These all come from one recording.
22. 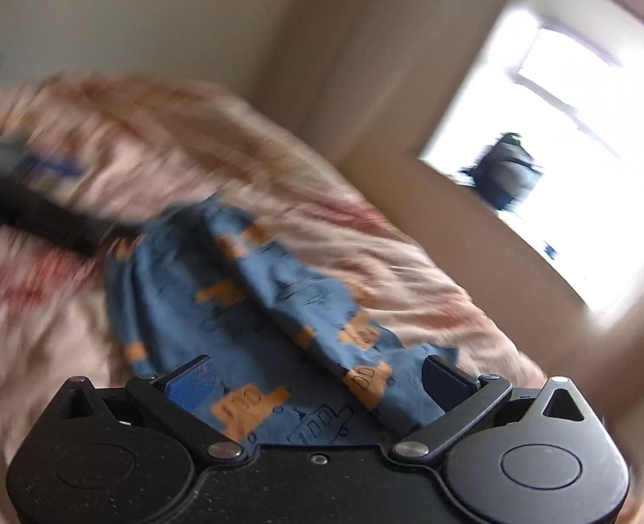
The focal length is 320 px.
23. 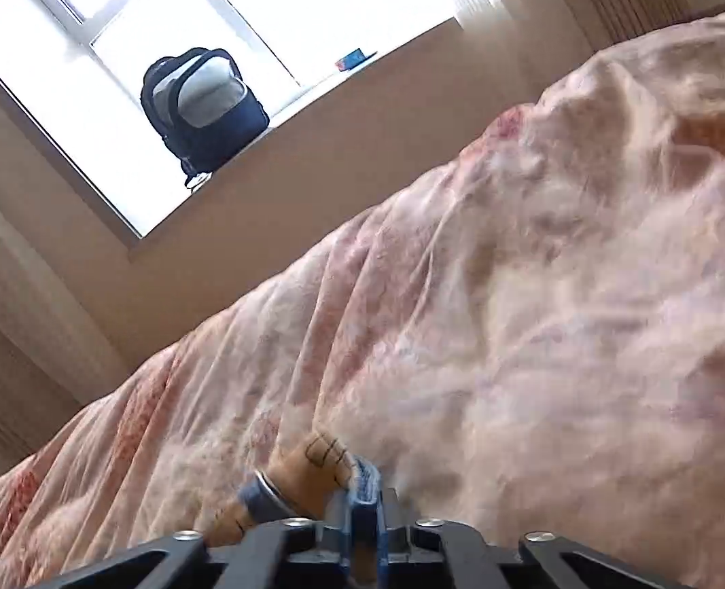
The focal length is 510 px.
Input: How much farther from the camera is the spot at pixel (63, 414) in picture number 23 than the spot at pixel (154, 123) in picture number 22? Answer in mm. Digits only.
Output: 1320
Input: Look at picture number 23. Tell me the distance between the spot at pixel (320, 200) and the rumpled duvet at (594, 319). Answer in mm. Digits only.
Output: 1419
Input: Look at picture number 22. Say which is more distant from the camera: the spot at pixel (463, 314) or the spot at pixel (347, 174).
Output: spot at pixel (347, 174)
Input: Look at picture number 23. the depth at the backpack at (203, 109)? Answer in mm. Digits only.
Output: 1501
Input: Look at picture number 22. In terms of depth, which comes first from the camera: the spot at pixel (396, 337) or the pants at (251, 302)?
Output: pants at (251, 302)
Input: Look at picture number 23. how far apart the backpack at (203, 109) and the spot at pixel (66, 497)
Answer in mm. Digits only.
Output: 1376
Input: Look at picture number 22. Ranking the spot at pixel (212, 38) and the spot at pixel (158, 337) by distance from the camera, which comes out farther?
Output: spot at pixel (212, 38)
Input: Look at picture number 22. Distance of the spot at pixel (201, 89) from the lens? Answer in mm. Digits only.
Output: 691
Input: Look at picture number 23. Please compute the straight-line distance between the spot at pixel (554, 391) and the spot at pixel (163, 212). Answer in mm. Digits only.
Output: 1762
